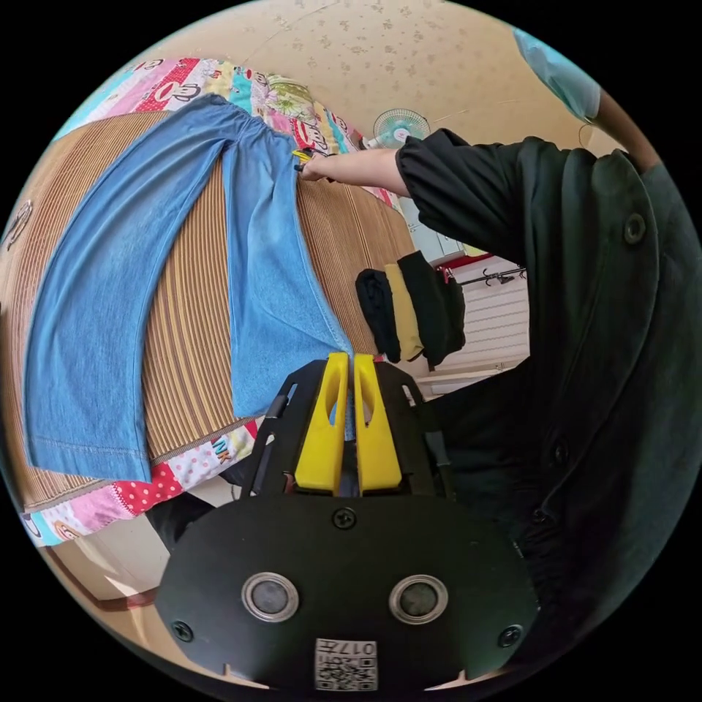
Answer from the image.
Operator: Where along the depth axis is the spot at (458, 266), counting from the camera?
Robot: Depth: 221.9 centimeters.
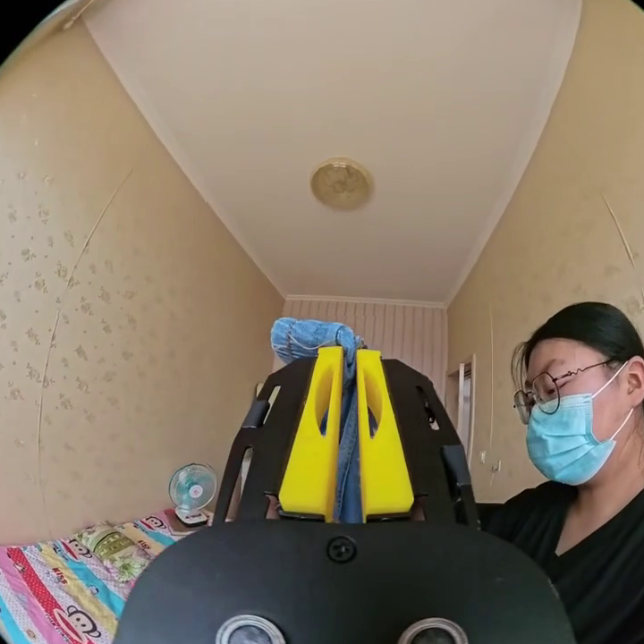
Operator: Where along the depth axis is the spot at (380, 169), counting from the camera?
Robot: Depth: 167.4 centimeters.
